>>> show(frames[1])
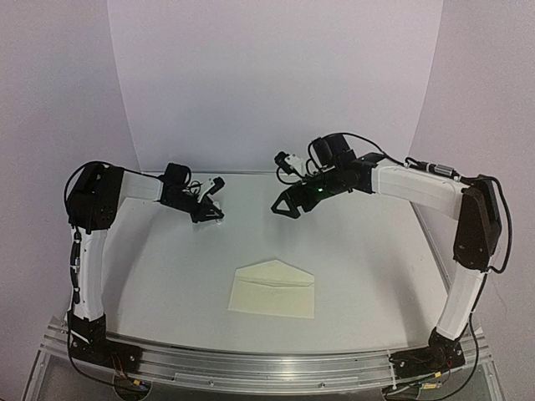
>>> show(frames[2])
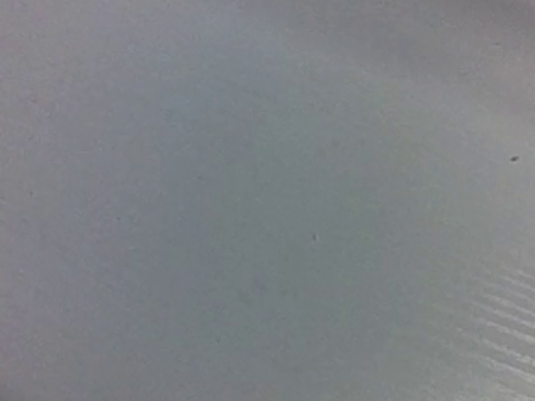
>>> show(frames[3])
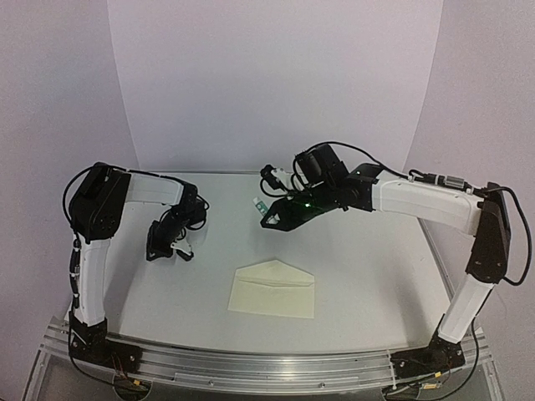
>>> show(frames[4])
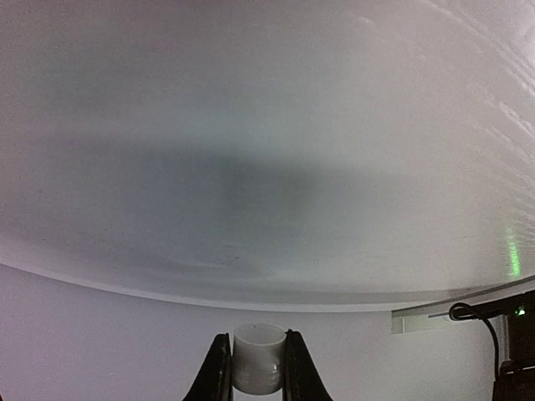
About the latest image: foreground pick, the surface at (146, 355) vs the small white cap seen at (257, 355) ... The small white cap seen at (257, 355).
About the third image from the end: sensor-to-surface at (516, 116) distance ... 18.0 cm.
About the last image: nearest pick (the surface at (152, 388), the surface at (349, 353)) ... The surface at (152, 388).
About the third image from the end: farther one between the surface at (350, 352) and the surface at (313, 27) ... The surface at (313, 27).
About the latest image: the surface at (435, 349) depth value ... 35.0 cm.
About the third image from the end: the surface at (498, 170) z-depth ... 16.9 cm.
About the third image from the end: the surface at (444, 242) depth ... 15.7 cm.
